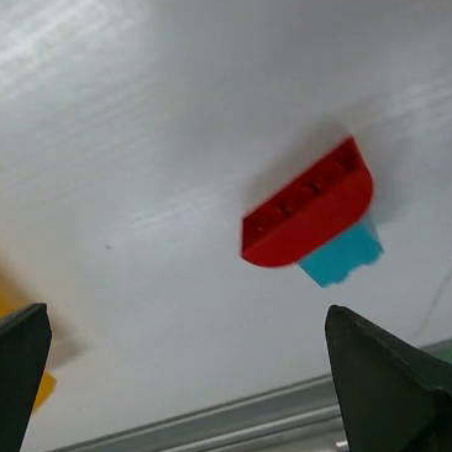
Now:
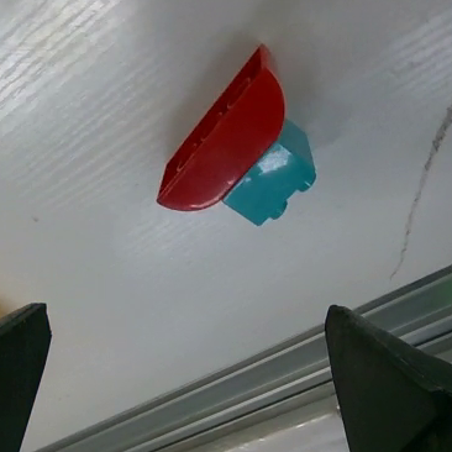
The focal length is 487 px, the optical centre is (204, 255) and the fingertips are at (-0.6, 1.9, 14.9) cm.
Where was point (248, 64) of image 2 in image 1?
[338, 151]
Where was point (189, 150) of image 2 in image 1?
[272, 213]
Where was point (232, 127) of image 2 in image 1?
[325, 207]
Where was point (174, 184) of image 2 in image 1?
[261, 243]
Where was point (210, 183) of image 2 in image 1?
[292, 248]
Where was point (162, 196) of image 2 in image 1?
[246, 251]
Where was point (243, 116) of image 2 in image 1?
[338, 200]
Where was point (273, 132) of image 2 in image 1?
[357, 215]
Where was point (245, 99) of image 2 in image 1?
[343, 188]
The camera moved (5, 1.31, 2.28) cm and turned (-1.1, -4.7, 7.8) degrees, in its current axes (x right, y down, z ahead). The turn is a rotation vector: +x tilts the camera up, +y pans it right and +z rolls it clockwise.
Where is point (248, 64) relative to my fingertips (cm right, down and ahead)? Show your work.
In image 1: (338, 151)
Lens distortion: small
Corrected for the turn = (338, 151) rotated by (1.1, 4.7, -7.8) degrees = (366, 118)
Parallax in x = 366 - 248 = 118 px
Pixels from centre = 366 - 204 = 162 px
Depth = (focal length · move right - pixels from centre · move ahead) / parallax = (487 · 5 - 162 · 2.28) / 118 = (2435 - 369.36) / 118 = 2065.64 / 118 = 17.5 cm
Right of the camera = (x - centre x) · depth / focal length = (248 - 204) · 17.5 / 487 = 1.6 cm
Down from the camera = (y - centre y) · depth / focal length = (64 - 255) · 17.5 / 487 = -6.9 cm
Offset = (right, down, depth) - fingertips = (1.6, -6.9, 17.5) - (-0.6, 1.9, 14.9) = (2.2, -8.8, 2.6) cm
Is that point where the fingertips would close? no
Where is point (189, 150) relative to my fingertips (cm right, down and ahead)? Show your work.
In image 1: (272, 213)
Lens distortion: small
Corrected for the turn = (272, 213) rotated by (1.1, 4.7, -7.8) degrees = (306, 191)
Parallax in x = 306 - 189 = 117 px
Pixels from centre = 306 - 204 = 102 px
Depth = (focal length · move right - pixels from centre · move ahead) / parallax = (487 · 5 - 102 · 2.28) / 117 = (2435 - 232.56) / 117 = 2202.44 / 117 = 18.8 cm
Right of the camera = (x - centre x) · depth / focal length = (189 - 204) · 18.8 / 487 = -0.6 cm
Down from the camera = (y - centre y) · depth / focal length = (150 - 255) · 18.8 / 487 = -4.1 cm
Offset = (right, down, depth) - fingertips = (-0.6, -4.1, 18.8) - (-0.6, 1.9, 14.9) = (0.0, -6.0, 3.9) cm
Is that point where the fingertips would close? no
